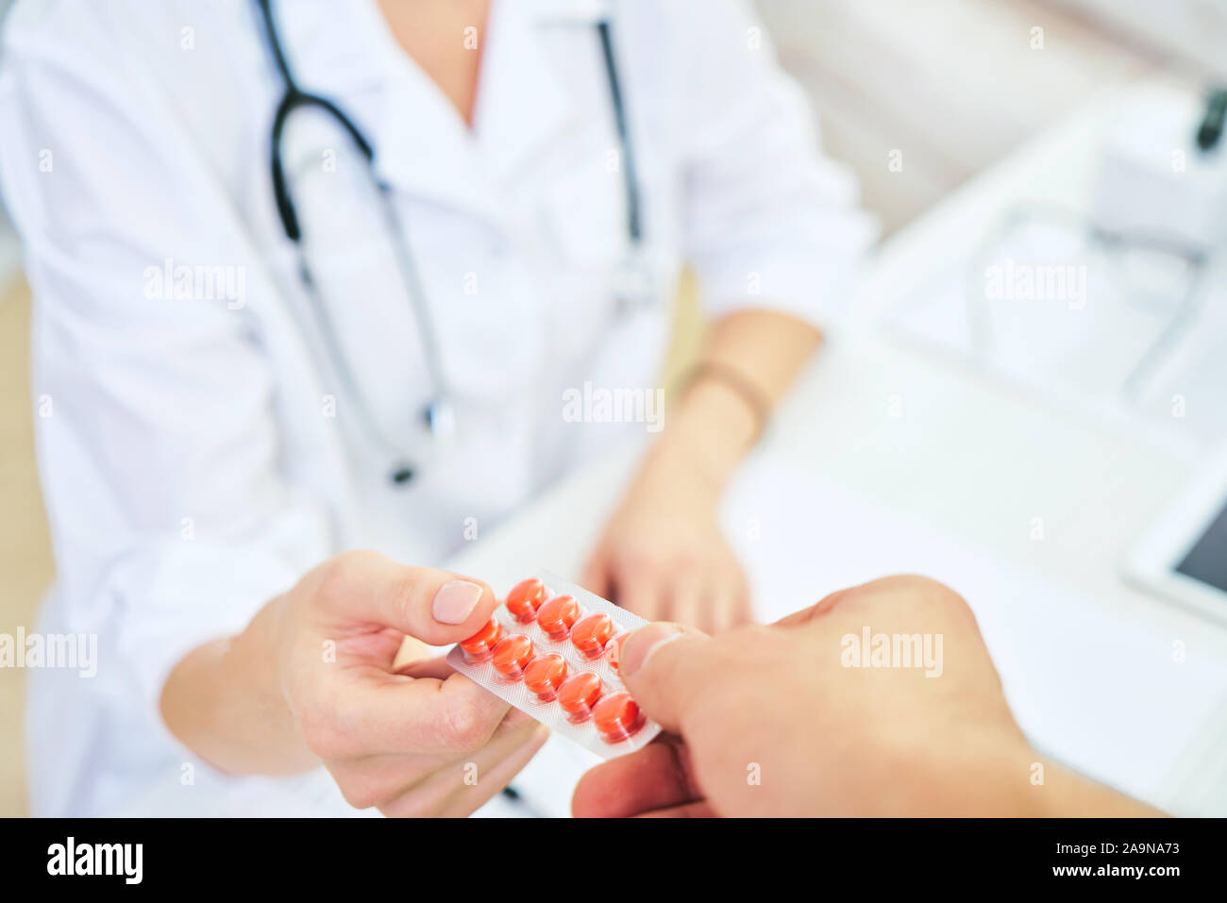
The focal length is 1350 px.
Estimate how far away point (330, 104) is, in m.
0.769
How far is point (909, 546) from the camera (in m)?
0.788
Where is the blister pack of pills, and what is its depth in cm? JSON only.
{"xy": [561, 662], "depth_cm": 53.7}
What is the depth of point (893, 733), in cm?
46.2
